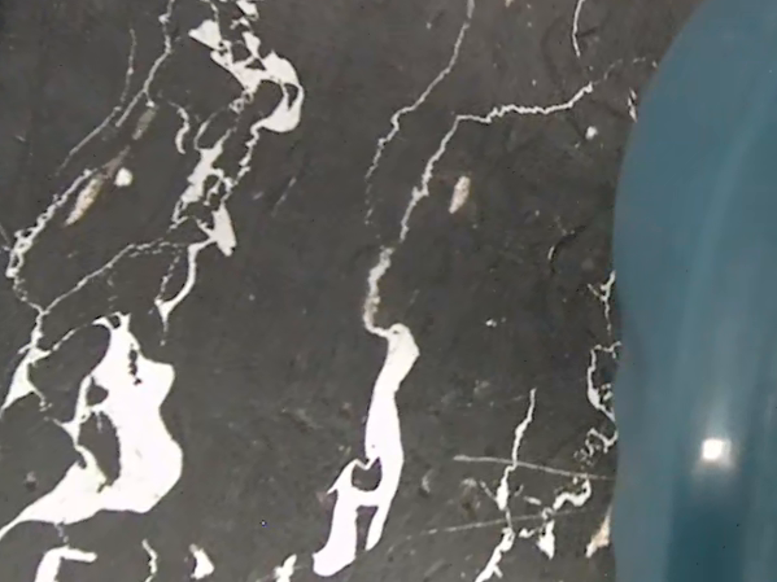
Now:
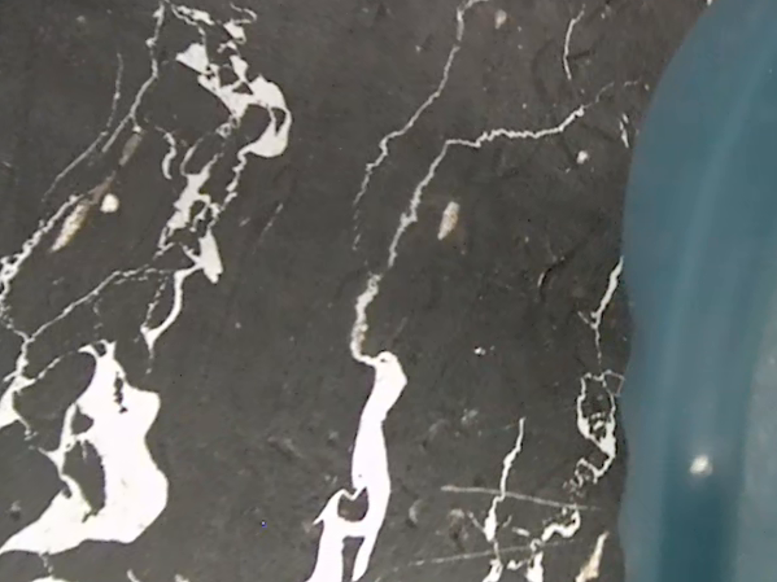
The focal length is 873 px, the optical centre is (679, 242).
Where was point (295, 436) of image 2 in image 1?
[308, 406]
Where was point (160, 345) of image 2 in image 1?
[174, 317]
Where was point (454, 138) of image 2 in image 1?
[465, 113]
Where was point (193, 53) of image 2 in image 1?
[206, 30]
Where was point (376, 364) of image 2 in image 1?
[389, 336]
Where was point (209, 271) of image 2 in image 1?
[222, 244]
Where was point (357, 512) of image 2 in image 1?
[370, 482]
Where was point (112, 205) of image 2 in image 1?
[126, 179]
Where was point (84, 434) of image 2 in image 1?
[99, 406]
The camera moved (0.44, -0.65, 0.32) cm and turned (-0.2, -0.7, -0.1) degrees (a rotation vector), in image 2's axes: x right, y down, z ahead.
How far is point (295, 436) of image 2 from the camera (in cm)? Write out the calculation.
Match in image 1: (308, 406)
Lens distortion: small, but non-square pixels can throw off triangulation
Estimated depth ≈ 19.3 cm
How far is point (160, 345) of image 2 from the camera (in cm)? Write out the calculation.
Match in image 1: (174, 317)
Lens distortion: small
Corrected for the turn = (174, 317) rotated by (0.2, 0.7, 0.1) degrees = (188, 313)
Parallax in y = 313 - 345 = -32 px
Pixels from centre = 313 - 242 = 71 px
Depth = (focal length × move down - pixels from centre × move ahead) / parallax = (873 × (-0.65) - 71 × 0.32) / (-32) = (-567.45 - 22.72) / (-32) = -590.17 / (-32) = 18.4 cm
